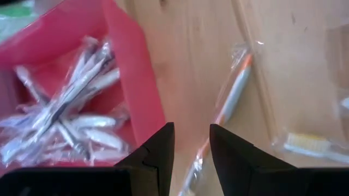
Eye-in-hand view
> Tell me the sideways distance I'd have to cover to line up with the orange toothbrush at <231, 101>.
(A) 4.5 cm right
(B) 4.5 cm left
(A) 4.5 cm right
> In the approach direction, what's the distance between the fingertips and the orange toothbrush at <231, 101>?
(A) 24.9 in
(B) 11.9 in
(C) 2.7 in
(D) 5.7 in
(C) 2.7 in
